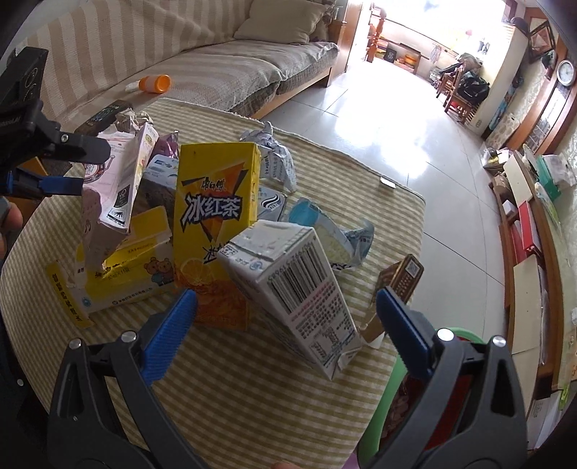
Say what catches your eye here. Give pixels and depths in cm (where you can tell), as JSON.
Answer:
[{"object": "yellow iced-tea carton", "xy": [216, 213], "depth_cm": 13.8}, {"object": "sofa", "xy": [216, 69], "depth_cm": 61.3}, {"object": "green-rimmed red bin", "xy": [404, 397]}, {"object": "pink carton", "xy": [115, 191], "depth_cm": 14.1}, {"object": "white-grey milk carton", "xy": [296, 285], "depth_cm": 9.6}, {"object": "orange bottle", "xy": [155, 84], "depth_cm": 45.1}]

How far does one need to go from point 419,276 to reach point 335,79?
206.4 cm

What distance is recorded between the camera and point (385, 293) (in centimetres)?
9.6

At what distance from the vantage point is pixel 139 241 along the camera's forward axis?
17.0cm

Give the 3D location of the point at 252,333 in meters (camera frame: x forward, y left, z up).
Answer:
(0.170, 0.029, -0.090)

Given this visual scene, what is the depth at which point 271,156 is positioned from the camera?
224 millimetres

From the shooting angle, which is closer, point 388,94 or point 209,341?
point 209,341

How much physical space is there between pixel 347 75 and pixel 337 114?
104.5 cm

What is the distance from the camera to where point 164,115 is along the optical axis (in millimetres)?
326

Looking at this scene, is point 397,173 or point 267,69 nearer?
point 267,69

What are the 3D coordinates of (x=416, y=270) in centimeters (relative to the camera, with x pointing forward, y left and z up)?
(16.6, -11.2, -3.8)

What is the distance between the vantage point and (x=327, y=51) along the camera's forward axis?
105.1 cm

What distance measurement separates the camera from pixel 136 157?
6.17 inches

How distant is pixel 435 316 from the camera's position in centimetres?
63.6

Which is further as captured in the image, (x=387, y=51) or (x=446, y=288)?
(x=387, y=51)

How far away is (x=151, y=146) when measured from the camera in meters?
0.187

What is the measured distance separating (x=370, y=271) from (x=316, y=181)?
0.128 meters

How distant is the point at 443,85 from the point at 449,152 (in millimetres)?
1829
